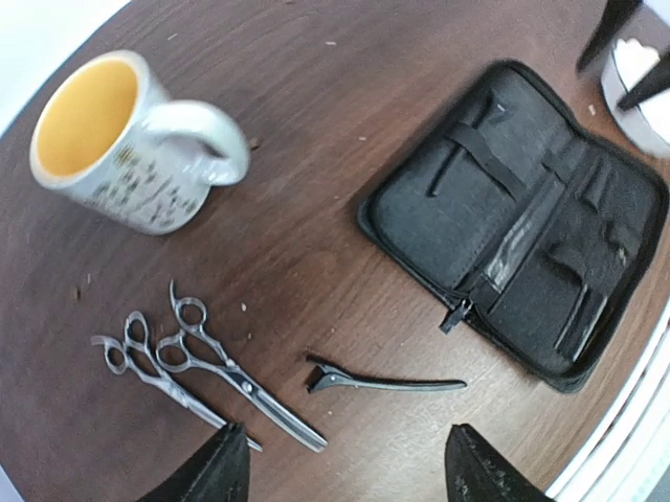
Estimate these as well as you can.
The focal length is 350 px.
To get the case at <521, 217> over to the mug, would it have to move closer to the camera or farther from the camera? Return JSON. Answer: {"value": "closer"}
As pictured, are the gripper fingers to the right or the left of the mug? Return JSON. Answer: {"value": "right"}
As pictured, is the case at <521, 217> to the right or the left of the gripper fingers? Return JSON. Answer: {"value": "right"}
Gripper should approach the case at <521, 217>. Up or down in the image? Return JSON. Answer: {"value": "up"}
